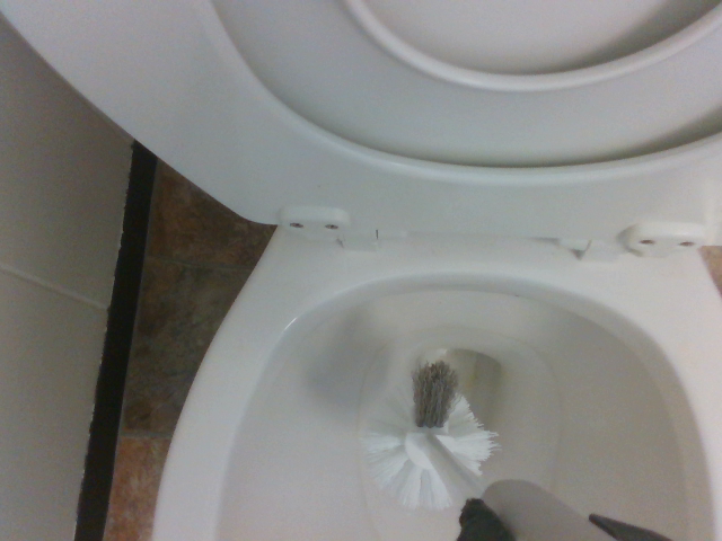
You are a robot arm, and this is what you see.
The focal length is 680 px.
### Can you measure the spot at [694, 310] to the spot at [514, 142], in centimetres? Leave out the unit.
17.0

### Is the distance from the camera to the spot at [694, 310] greater than the distance to the spot at [514, 142]? Yes or no?
Yes.

### How far back from the lens is the spot at [306, 132], in centimetres? Leave out the unit.
29.1

### Where along the depth axis is the spot at [654, 363], counting from the camera, in centimetres? Leave out the unit.
41.2

### The spot at [452, 167] is how far from the camera, in centimetres? Leave out the unit.
31.3

### Can you tell how far the spot at [211, 348] is from the camera, in centimetres? Leave out the unit.
41.8

### In this image, is the spot at [500, 239] over 50 cm away from the camera? Yes or no?
No.

